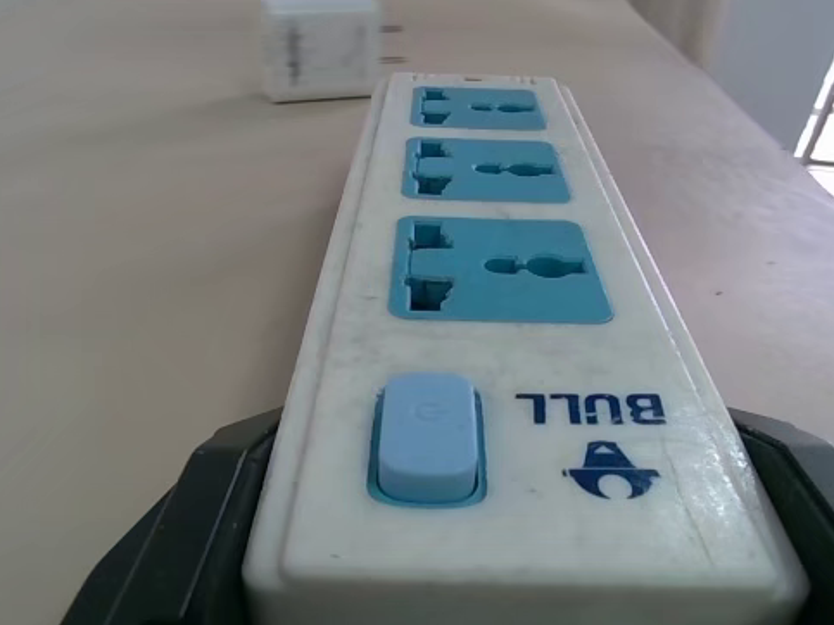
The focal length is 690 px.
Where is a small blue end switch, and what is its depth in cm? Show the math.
Location: (429, 444)
Edge pixels: (379, 438), (477, 438)
Size in pixels = 477 - 379 = 98 px
Physical size ≈ 1.1 cm
Depth = focal length * physical size / size in pixels = 690 * 1.1 / 98 = 7.7 cm
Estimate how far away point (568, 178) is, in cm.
14.1
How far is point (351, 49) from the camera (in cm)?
26.0
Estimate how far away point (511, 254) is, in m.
0.11
